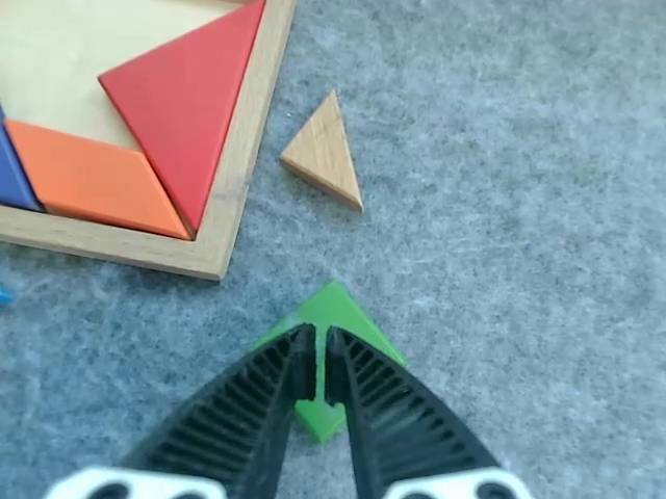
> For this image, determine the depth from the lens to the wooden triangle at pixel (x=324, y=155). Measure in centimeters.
16.1 centimeters
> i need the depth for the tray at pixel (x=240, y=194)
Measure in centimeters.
15.7 centimeters
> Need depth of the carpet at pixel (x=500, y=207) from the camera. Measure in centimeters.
16.9 centimeters
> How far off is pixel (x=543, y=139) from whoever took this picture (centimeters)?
17.8 centimeters
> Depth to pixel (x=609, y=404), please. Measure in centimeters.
15.0 centimeters
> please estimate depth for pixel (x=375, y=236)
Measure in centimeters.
16.2 centimeters
